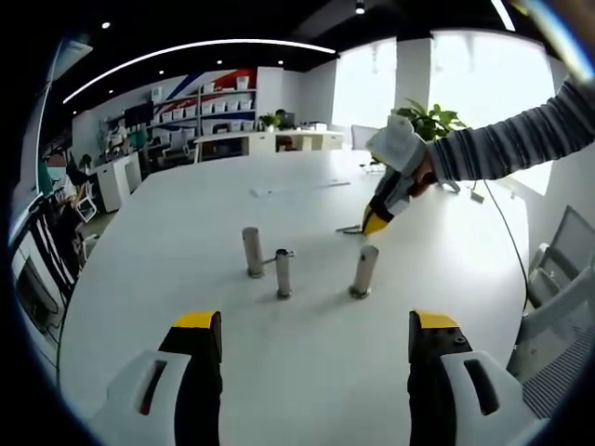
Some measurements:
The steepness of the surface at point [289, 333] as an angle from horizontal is 0 degrees.
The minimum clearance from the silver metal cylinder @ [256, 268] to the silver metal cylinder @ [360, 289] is 0.107 m.
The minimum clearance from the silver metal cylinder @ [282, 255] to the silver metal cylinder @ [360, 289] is 0.068 m.
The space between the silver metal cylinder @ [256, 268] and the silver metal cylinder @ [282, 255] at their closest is 0.037 m.
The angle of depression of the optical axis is 30 degrees.
